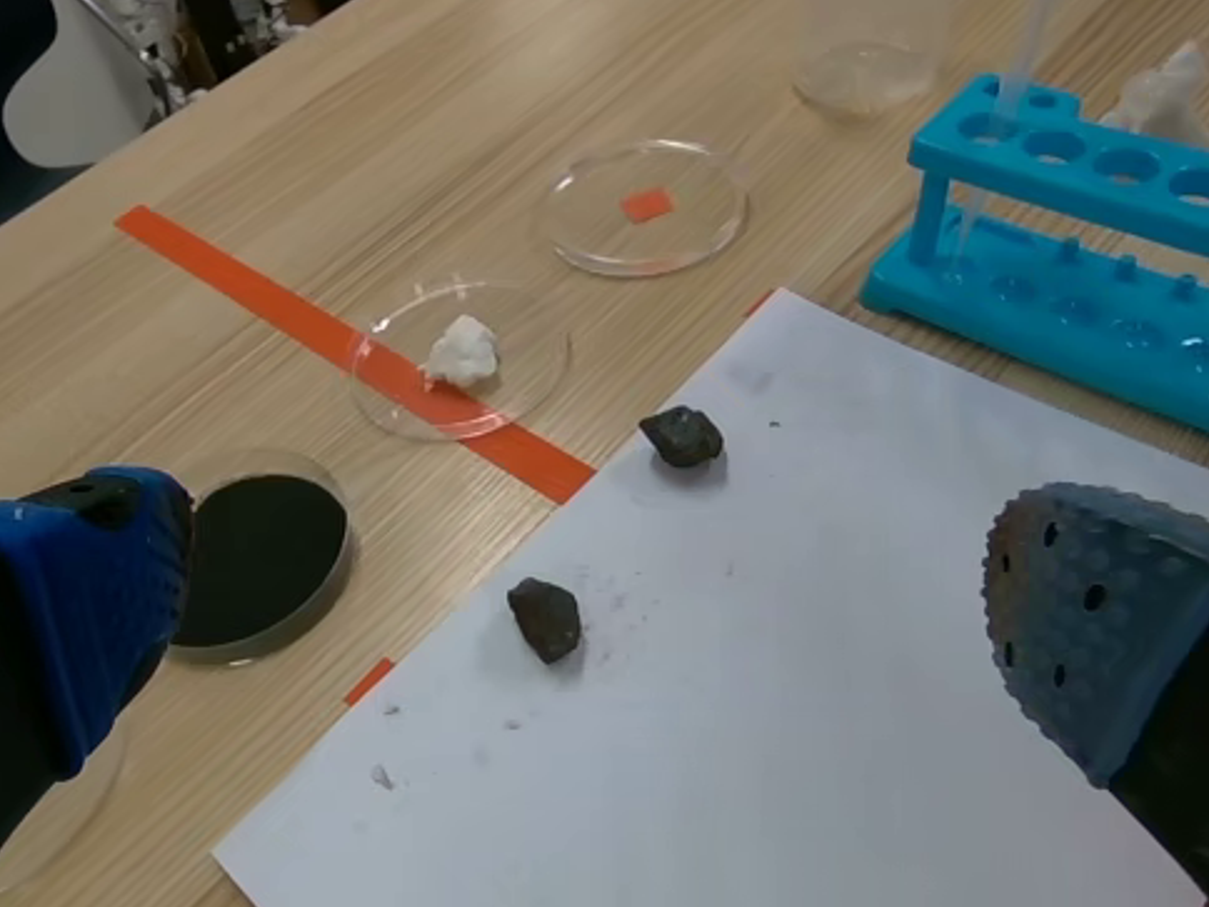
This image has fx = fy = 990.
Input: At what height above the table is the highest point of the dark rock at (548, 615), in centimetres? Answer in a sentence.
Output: Its top is 1.9 centimetres up.
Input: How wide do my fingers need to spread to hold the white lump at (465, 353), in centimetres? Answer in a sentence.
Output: I'd say 2.6 centimetres.
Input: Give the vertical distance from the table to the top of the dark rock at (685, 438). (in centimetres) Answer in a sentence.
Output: Its top is 1.9 centimetres up.
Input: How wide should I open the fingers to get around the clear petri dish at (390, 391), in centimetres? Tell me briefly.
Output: Somewhere near 9.2 centimetres.
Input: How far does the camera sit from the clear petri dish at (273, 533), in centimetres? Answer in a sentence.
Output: The camera is 36.4 centimetres from the clear petri dish at (273, 533).
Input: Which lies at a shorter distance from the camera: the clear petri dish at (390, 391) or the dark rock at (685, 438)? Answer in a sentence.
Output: The nearer one is the dark rock.
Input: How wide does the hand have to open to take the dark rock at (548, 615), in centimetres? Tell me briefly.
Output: Best guess: 1.9 centimetres.
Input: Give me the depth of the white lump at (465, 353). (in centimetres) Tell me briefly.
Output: 38.9 centimetres or so.
